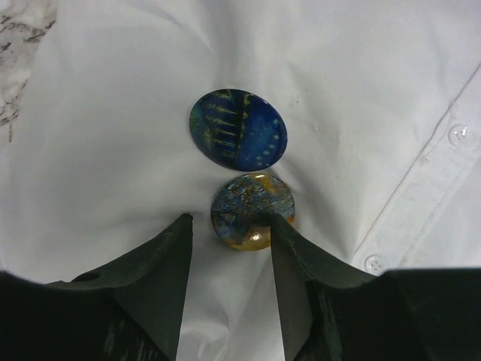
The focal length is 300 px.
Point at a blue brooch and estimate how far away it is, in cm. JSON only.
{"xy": [237, 129], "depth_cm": 13.3}
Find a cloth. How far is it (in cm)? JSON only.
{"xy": [371, 82], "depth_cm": 14.6}
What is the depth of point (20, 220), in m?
0.14
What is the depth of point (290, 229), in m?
0.12
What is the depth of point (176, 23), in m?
0.12
